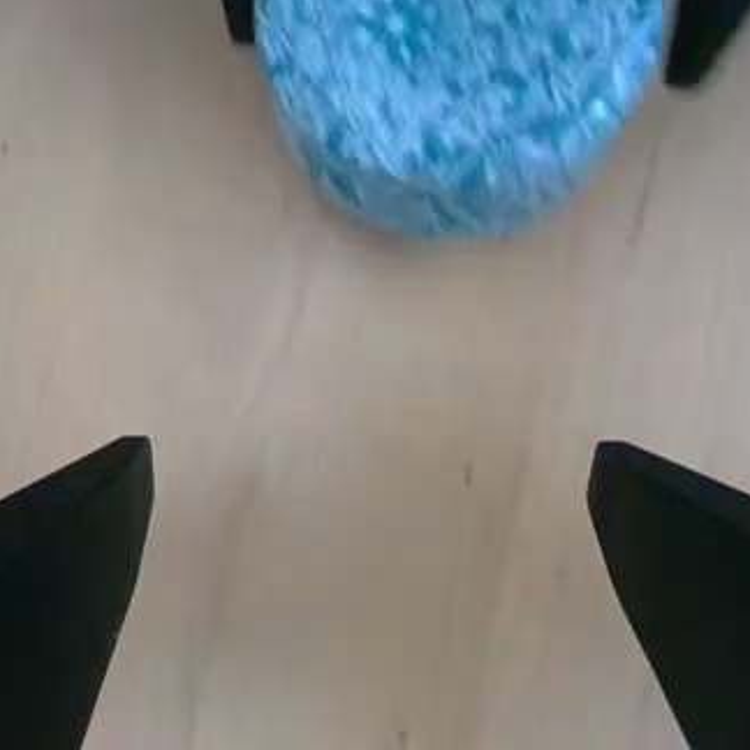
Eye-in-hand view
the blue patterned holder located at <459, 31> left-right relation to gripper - Right.
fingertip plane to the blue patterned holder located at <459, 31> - 28 millimetres.
